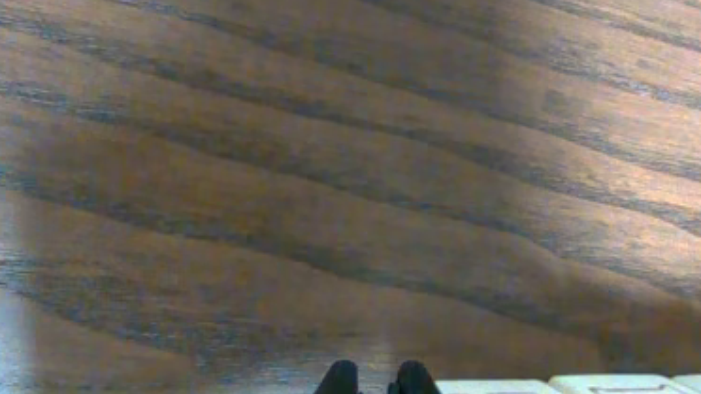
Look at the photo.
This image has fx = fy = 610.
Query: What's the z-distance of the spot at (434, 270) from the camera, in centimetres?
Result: 11.4 centimetres
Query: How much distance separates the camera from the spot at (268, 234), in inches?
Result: 4.2 inches
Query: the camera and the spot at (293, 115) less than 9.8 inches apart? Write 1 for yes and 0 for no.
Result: 1
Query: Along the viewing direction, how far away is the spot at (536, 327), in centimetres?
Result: 12.0 centimetres
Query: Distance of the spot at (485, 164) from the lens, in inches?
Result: 4.6 inches
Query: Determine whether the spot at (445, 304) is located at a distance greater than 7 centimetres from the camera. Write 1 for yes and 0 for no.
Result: 1
